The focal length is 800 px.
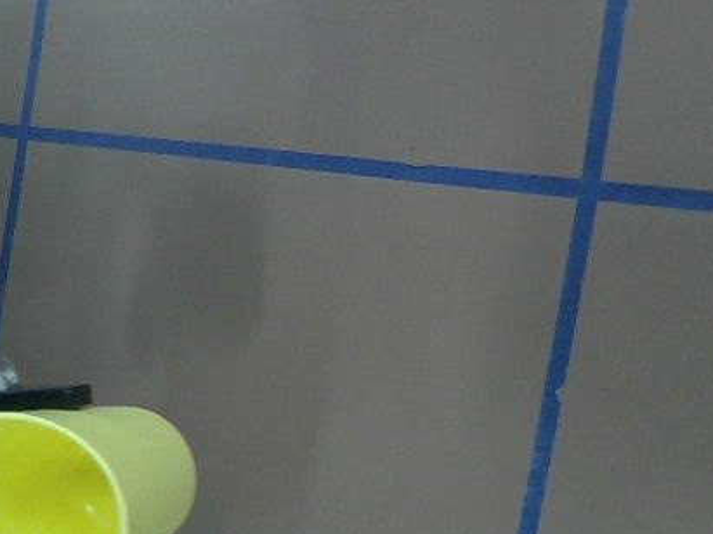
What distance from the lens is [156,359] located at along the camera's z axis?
0.503 meters

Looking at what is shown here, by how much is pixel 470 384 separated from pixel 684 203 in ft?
0.446

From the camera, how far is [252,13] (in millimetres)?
493

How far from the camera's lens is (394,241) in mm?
442

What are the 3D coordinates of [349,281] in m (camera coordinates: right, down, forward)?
(-0.004, 0.008, 0.451)

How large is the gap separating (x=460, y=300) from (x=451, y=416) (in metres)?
0.062

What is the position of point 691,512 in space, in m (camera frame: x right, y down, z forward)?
(0.156, 0.114, 0.368)

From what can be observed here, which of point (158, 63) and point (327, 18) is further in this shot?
point (158, 63)

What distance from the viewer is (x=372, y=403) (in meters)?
0.440

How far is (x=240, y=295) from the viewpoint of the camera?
1.577ft

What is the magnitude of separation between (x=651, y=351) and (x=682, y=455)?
5.0 cm

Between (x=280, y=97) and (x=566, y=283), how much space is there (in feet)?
0.659

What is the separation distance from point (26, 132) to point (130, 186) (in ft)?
0.339

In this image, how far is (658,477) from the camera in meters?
0.375

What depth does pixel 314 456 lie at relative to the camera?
45.2cm

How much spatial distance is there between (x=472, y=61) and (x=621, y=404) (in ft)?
0.634

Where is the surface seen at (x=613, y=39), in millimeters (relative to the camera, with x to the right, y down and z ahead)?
(126, -112, 402)

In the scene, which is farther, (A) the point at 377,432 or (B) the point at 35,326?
(B) the point at 35,326

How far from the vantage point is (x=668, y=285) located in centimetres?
38.1

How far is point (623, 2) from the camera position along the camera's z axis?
40.2cm

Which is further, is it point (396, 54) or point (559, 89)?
point (396, 54)

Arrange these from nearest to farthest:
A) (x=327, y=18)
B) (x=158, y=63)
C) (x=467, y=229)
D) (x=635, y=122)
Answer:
(x=635, y=122) < (x=467, y=229) < (x=327, y=18) < (x=158, y=63)

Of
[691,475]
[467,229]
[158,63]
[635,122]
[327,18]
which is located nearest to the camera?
[691,475]
